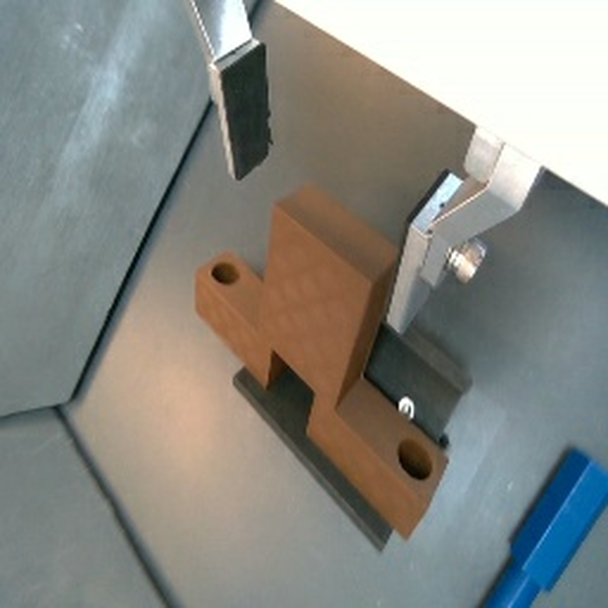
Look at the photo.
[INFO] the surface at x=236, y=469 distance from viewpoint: 0.280 meters
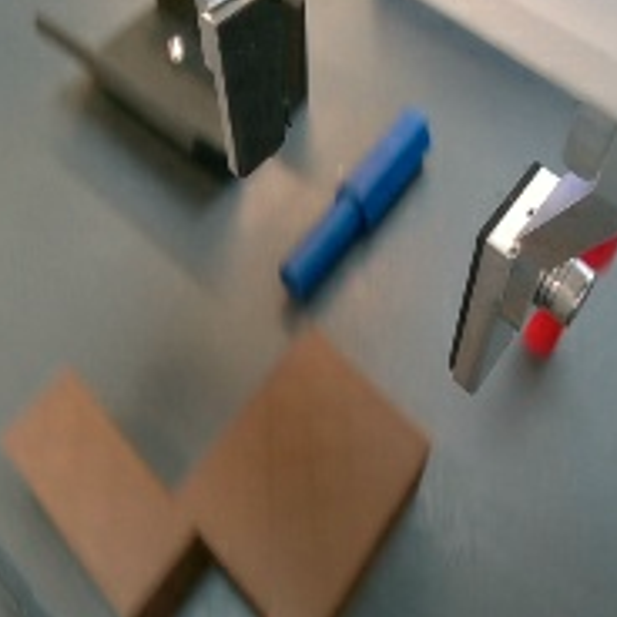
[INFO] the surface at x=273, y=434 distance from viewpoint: 0.187 meters
